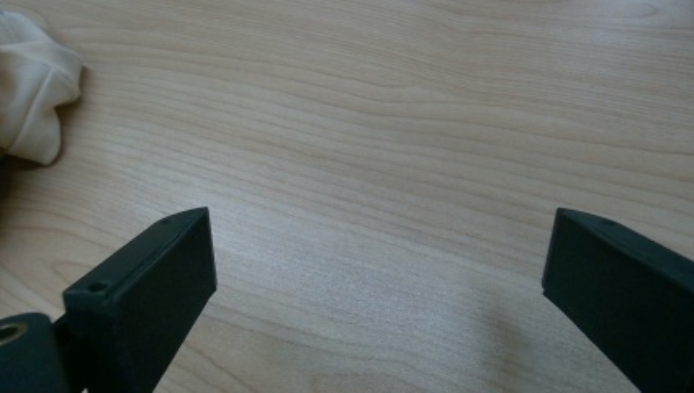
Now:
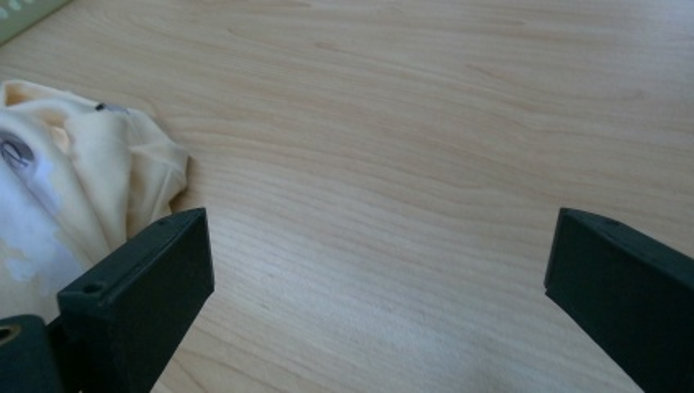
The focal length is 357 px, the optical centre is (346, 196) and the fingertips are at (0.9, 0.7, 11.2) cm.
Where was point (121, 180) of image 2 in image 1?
out of view
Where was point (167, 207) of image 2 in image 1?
[53, 113]
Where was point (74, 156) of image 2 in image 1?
out of view
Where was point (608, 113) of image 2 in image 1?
[537, 15]
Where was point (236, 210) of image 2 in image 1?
[138, 119]
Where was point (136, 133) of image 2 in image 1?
[11, 32]
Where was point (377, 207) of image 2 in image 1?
[293, 108]
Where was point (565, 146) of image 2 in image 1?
[493, 46]
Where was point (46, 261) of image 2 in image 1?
out of view
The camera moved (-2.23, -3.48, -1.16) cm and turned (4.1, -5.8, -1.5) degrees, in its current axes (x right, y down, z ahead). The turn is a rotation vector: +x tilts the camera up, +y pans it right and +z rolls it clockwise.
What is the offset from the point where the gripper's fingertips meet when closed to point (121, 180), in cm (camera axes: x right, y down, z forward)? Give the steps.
Match in image 1: out of view, so can't triangulate
Depth by eye ≈ 16.4 cm
Right of the camera = (x - centre x) · depth / focal length = (121 - 346) · 16.4 / 357 = -10.3 cm
Down from the camera = (y - centre y) · depth / focal length = (180 - 196) · 16.4 / 357 = -0.7 cm
From the fingertips = (right, down, depth) - fingertips = (-10.3, -0.7, 16.4) - (0.9, 0.7, 11.2) = (-11.2, -1.4, 5.2) cm
Between the fingers? no
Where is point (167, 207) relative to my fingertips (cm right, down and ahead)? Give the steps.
Match in image 1: (53, 113)
Lens distortion: small
Corrected for the turn = (53, 113) rotated by (-4.1, 5.8, 1.5) degrees = (114, 138)
Shift in y = 138 - 207 = -69 px
Pixels from centre = 138 - 196 = -58 px
Depth = (focal length · move down - pixels from centre · move ahead) / shift = (357 · (-3.48) - (-58) · (-1.16)) / (-69) = (-1242.36 - 67.28) / (-69) = -1309.64 / (-69) = 19.0 cm
Right of the camera = (x - centre x) · depth / focal length = (167 - 346) · 19.0 / 357 = -9.5 cm
Down from the camera = (y - centre y) · depth / focal length = (207 - 196) · 19.0 / 357 = 0.6 cm
From the fingertips = (right, down, depth) - fingertips = (-9.5, 0.6, 19.0) - (0.9, 0.7, 11.2) = (-10.4, -0.1, 7.8) cm
Between the fingers? no
